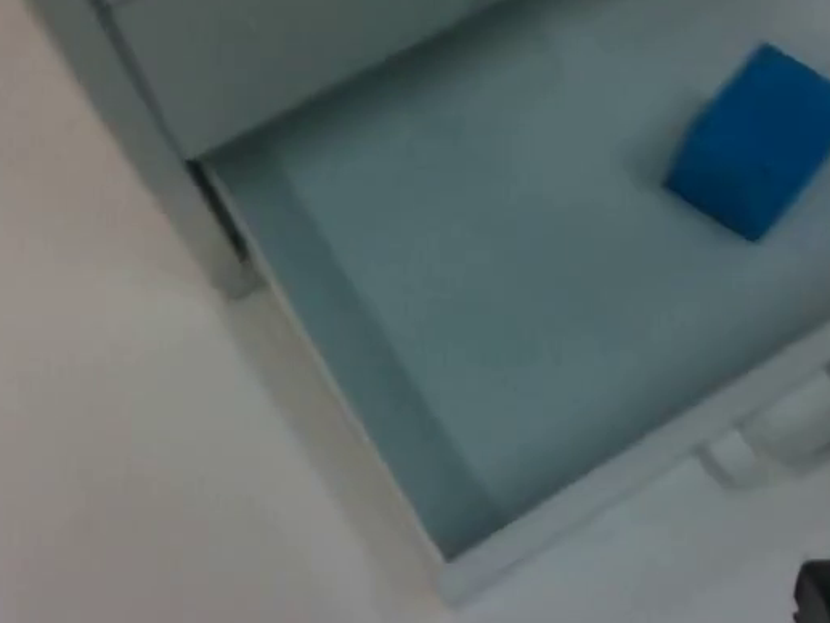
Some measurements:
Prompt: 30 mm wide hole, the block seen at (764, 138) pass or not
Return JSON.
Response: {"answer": false}

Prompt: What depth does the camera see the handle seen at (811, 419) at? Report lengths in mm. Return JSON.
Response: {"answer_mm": 391}

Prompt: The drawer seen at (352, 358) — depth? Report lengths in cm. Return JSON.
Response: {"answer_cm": 40.3}

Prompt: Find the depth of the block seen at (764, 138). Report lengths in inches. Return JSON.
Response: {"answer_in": 15.2}

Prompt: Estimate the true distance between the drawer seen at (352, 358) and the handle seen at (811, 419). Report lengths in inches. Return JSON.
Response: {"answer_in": 7.3}

